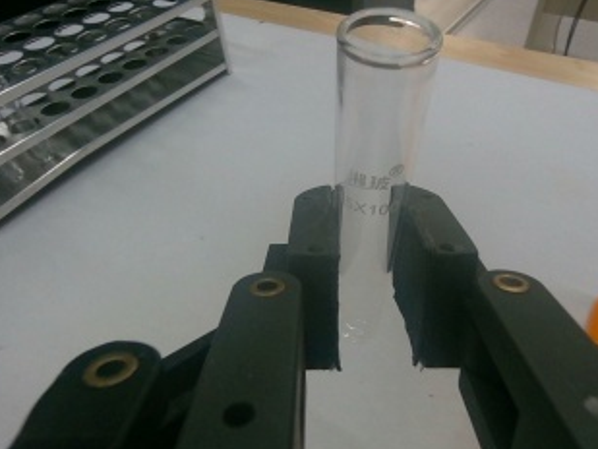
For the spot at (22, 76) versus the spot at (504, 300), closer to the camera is the spot at (504, 300).
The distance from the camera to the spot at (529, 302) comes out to 65 mm.
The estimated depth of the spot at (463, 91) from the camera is 349 mm.
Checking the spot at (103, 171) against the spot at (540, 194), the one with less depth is the spot at (540, 194).
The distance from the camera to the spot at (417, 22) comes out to 72 mm.
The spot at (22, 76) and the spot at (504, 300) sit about 299 mm from each other.
